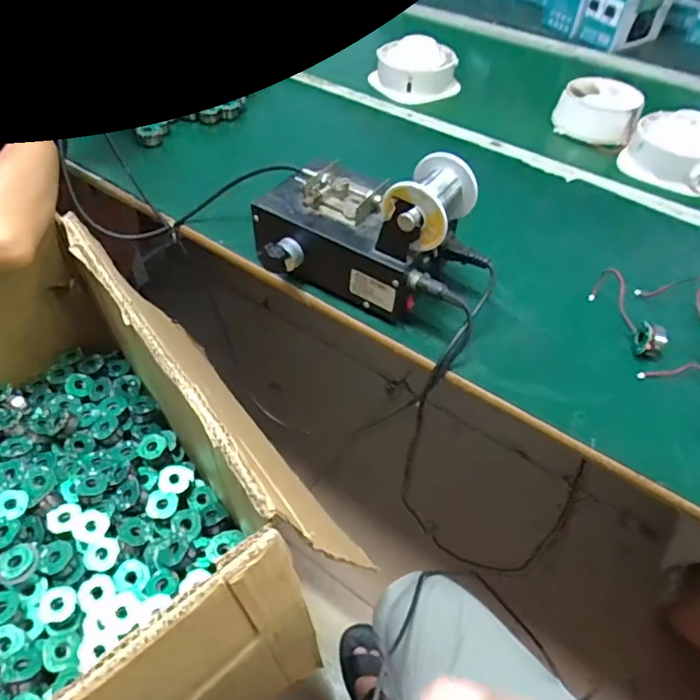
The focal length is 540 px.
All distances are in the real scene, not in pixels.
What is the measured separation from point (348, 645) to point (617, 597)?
0.614m

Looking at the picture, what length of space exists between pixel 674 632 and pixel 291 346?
3.523 ft

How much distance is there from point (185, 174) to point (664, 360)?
2.103 ft

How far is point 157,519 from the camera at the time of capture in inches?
22.21

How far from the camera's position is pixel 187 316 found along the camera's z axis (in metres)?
1.291

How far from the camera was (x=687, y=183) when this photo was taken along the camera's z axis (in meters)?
0.731

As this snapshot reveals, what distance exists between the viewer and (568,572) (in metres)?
1.250

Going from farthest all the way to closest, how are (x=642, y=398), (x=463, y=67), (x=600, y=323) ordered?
1. (x=463, y=67)
2. (x=600, y=323)
3. (x=642, y=398)

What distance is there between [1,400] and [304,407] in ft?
2.893

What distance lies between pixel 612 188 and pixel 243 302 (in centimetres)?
95.2

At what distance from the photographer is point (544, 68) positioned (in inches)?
45.98

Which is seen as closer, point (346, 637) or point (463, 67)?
point (346, 637)

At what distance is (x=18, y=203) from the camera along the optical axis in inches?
21.33

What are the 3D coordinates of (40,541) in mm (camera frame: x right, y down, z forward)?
(-314, 194, 548)

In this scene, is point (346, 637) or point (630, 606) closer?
point (346, 637)

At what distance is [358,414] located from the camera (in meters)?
1.455

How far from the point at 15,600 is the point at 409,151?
0.729 meters

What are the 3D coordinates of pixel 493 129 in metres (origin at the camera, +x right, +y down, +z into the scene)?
(0.380, -0.582, 1.428)

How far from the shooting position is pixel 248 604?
36.4 cm

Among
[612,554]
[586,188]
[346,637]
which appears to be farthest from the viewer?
[612,554]

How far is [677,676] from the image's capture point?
1125mm

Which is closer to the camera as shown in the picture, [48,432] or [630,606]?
[48,432]

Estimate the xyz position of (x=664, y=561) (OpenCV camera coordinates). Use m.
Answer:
(0.617, 0.414, 1.060)
